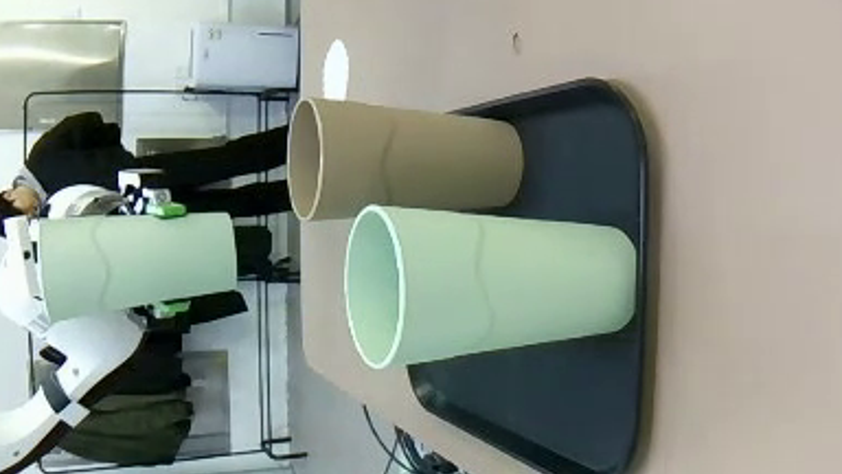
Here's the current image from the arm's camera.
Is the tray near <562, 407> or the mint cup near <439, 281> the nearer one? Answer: mint cup
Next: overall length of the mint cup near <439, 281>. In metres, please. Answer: 0.169
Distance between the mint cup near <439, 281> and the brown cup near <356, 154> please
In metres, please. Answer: 0.153
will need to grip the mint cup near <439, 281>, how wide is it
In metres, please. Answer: 0.072
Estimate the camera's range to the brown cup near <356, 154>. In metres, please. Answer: 0.507
